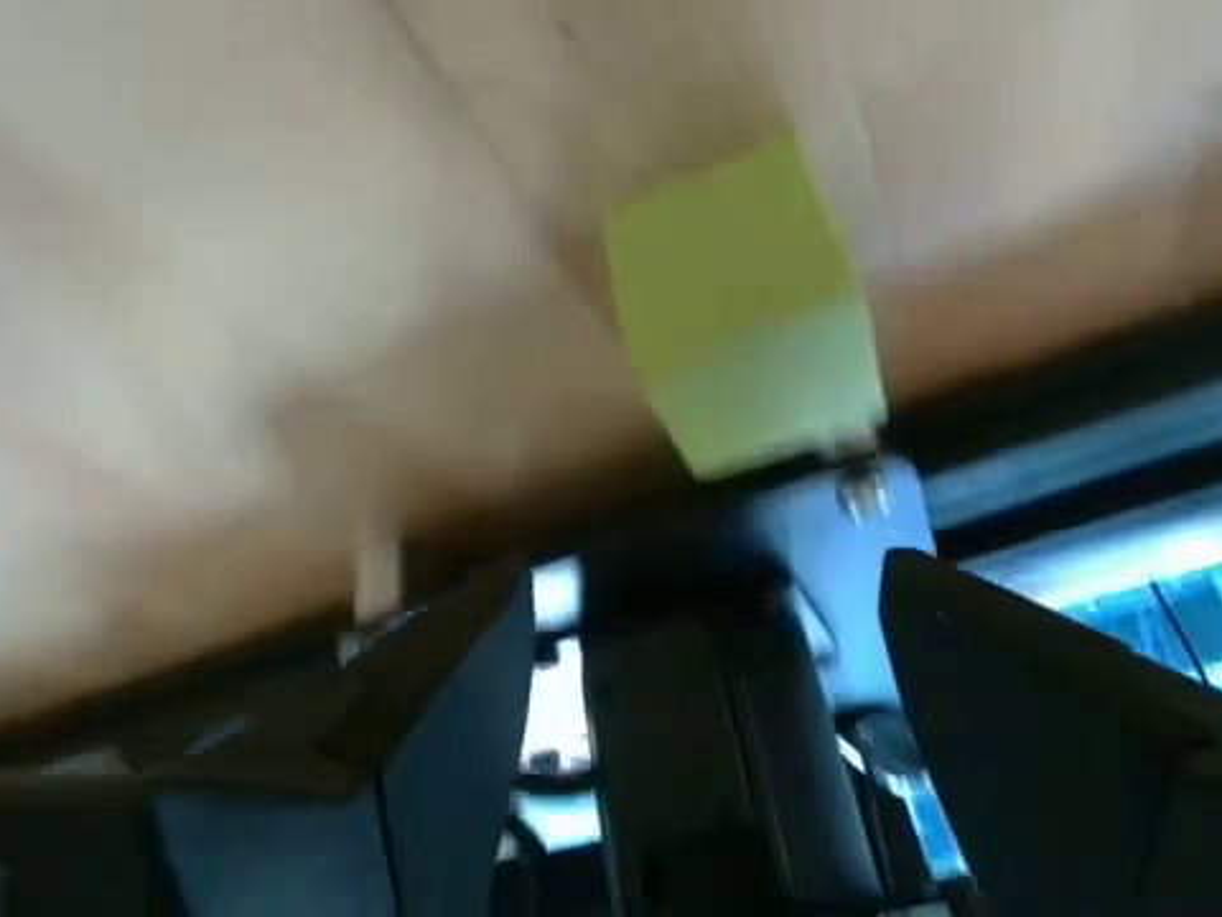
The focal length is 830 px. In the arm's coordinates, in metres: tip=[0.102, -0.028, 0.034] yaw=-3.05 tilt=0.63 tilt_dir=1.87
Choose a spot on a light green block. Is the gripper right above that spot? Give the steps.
Light green block: pixel (742, 309)
Where the gripper would land: (681, 481)
Error right in the picture ≈ 0.007 m
Error up in the picture ≈ 0.026 m
Picture right, in the arm's axes = (cos(yaw), sin(yaw)) = (cos(-3.05), sin(-3.05)) = (-0.996, -0.091)
Picture up, in the arm's axes = (-sin(yaw), cos(yaw)) = (0.091, -0.996)
Move = error right × picture right + error up × picture up = 0.007 × (-0.996, -0.091) + 0.026 × (0.091, -0.996) = (-0.005, -0.027) m
New position = tip + move = (0.102, -0.028) + (-0.005, -0.027) = (0.097, -0.055) m
Length of the move = √((-0.005)² + (-0.027)²) = 0.027 m
Lined up (within 0.02 m)? 0.027 ≥ 0.02, so no
